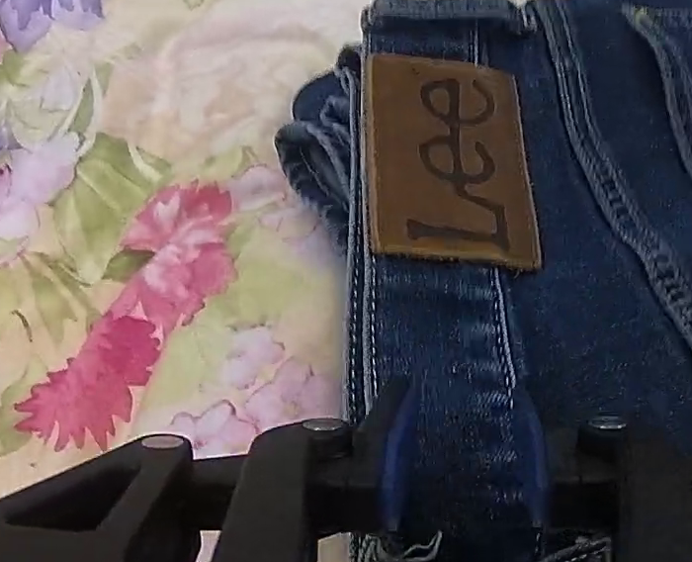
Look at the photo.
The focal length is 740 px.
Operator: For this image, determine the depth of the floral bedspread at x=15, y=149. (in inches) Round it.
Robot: ~12 inches
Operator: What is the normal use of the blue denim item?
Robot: Being worn as clothing.
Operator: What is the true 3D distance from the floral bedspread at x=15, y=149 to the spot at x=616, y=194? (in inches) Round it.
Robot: ~10 inches
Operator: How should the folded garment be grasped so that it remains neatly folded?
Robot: Grip all of the folded layers together firmly and lift slowly while supporting the garment from below.
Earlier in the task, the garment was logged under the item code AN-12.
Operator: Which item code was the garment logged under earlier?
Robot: Item code AN-12.
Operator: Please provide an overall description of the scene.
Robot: A pair of folded blue denim jeans with a brown "Lee" patch lies on a fabric surface with a floral pattern in pink, green and purple. The dark jaws of a gripper extend into the view from the bottom, positioned over the jeans.
